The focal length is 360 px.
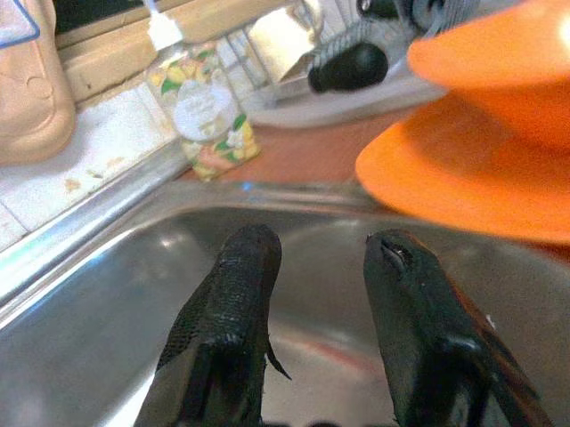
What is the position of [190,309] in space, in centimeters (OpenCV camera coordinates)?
(-1.8, 1.8, 6.7)

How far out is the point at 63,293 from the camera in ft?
0.98

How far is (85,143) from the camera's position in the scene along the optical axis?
384mm

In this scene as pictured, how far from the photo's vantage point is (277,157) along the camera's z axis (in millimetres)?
359

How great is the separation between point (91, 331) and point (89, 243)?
0.262 ft

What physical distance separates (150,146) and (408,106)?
29.7cm

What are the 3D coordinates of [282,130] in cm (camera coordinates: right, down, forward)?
(-0.6, -9.8, 41.7)

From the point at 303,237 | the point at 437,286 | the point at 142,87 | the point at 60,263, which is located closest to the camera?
the point at 437,286

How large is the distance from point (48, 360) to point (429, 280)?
32.9cm

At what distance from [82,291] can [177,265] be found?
0.08 meters

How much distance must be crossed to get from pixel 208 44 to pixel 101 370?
1.022 feet

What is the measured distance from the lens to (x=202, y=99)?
0.34m

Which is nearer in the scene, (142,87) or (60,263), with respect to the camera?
(60,263)

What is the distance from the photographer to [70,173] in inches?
14.78

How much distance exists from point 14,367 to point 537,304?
0.35 meters

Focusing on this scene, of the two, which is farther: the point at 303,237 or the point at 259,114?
the point at 259,114

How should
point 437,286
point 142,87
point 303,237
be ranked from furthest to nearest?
point 142,87
point 303,237
point 437,286

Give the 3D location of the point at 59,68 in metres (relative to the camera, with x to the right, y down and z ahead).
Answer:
(-0.223, -0.143, 0.350)

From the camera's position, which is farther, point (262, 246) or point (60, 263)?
point (60, 263)

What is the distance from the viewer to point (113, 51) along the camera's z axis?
404 mm

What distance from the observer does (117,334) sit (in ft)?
1.06

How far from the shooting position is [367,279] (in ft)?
0.32

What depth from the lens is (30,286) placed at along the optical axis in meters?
0.31
